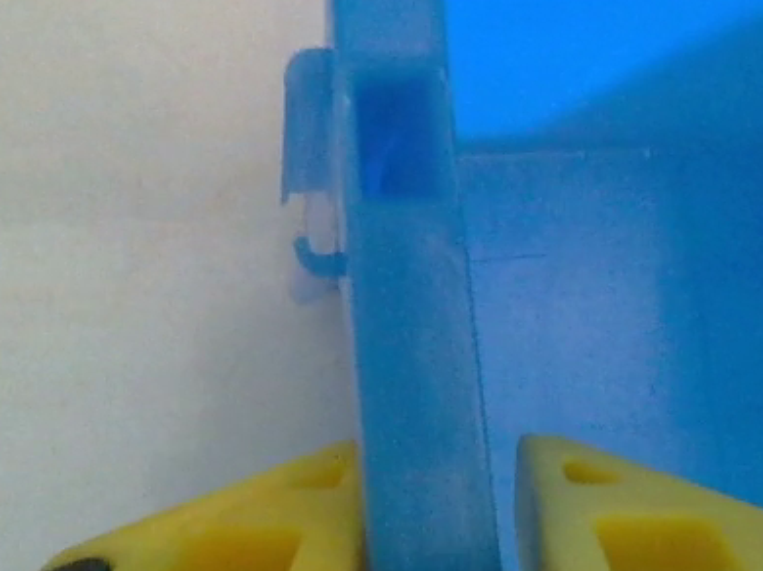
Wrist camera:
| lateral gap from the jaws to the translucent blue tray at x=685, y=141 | 5.6 centimetres right |
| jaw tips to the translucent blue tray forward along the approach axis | 10.1 centimetres |
